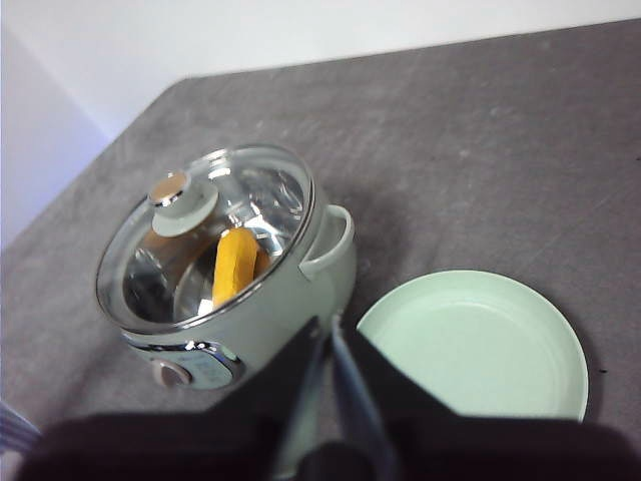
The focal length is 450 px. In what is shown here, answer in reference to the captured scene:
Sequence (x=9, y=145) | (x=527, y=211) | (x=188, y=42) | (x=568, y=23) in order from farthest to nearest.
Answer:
(x=9, y=145), (x=188, y=42), (x=568, y=23), (x=527, y=211)

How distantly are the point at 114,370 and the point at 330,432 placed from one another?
11.92 inches

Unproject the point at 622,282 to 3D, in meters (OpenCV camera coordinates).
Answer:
(0.254, 0.037, 0.392)

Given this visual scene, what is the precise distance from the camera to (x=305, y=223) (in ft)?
1.28

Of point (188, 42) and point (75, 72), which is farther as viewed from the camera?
point (75, 72)

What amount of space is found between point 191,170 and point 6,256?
578 millimetres

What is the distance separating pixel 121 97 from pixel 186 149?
1.942ft

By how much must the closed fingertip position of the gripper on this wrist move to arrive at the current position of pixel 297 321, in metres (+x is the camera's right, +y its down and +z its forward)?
(-0.028, 0.043, 0.277)

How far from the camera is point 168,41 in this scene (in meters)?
1.05

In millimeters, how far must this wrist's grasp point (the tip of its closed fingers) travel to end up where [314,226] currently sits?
277

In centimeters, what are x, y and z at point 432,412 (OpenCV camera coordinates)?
(1.8, 3.0, 7.9)

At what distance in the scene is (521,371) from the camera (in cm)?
37.3

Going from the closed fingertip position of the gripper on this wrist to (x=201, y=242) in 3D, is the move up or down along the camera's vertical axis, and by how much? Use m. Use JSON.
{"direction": "up", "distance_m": 0.027}

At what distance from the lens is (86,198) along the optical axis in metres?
0.89

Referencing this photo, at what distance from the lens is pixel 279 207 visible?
515 mm

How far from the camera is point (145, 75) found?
1.18 m

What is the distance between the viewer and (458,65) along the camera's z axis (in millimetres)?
699

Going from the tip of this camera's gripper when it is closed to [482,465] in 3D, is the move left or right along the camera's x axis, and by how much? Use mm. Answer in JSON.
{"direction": "right", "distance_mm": 17}

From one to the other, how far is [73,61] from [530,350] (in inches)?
54.67

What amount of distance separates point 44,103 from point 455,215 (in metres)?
1.30

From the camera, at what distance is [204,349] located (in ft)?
1.22

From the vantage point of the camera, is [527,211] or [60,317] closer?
[527,211]

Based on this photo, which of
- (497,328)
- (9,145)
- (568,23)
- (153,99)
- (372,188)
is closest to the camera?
(497,328)

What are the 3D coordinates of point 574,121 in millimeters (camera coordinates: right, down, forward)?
(288, -138, 532)

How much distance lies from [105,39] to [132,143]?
36.4 cm

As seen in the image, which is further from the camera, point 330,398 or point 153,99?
point 153,99

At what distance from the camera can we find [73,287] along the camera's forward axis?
70.7 centimetres
